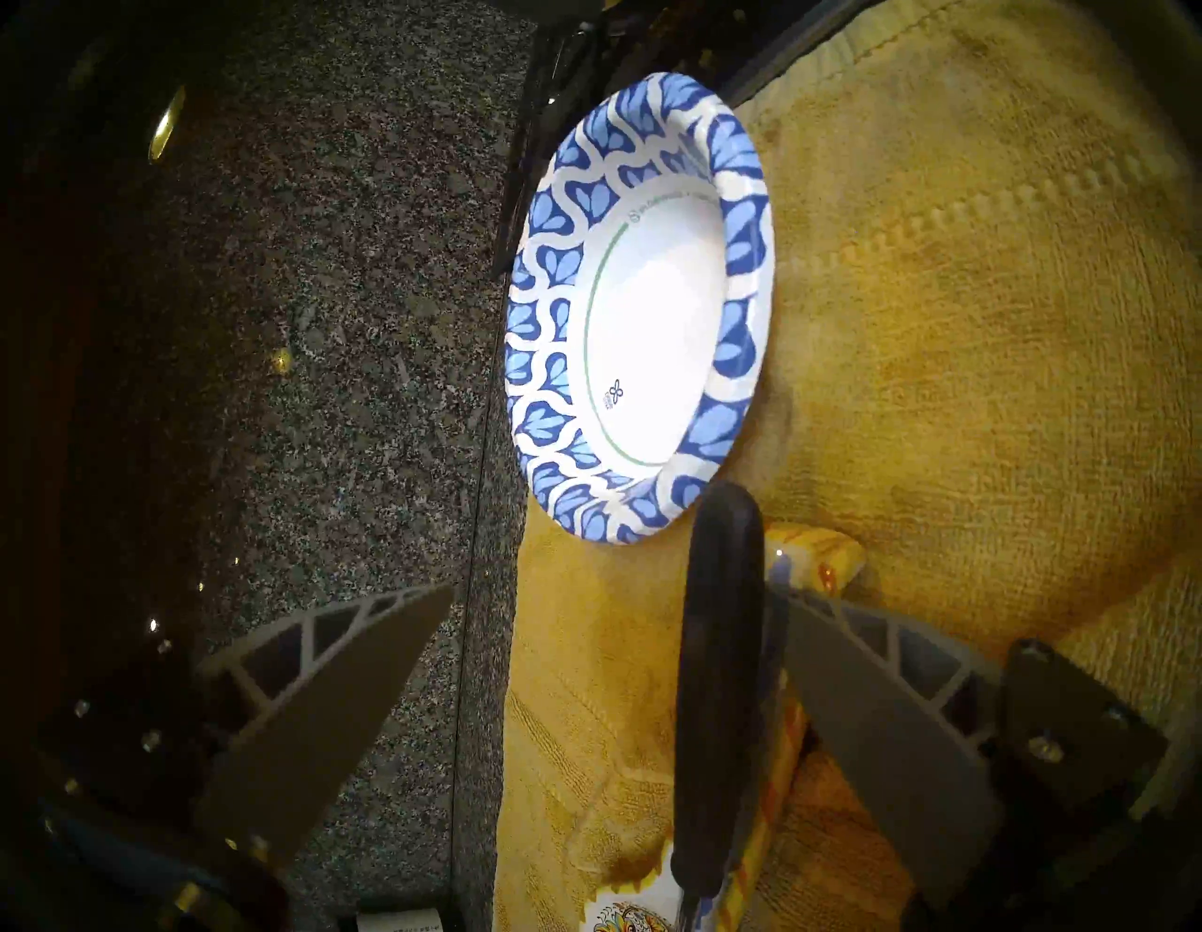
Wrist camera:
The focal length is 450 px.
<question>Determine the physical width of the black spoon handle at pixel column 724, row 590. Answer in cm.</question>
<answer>1.9 centimetres.</answer>
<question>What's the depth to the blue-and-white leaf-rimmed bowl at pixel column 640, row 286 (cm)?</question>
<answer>22.0 centimetres.</answer>
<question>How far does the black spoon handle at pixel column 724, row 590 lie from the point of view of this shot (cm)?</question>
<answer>9.8 centimetres.</answer>
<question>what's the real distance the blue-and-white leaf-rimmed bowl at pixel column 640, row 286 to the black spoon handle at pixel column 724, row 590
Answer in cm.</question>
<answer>16.9 centimetres.</answer>
